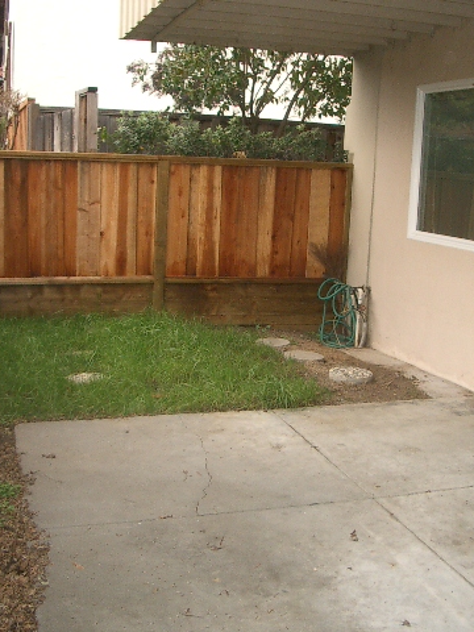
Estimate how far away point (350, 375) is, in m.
6.280
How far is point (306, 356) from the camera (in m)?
7.045
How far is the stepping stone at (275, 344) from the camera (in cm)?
754.8
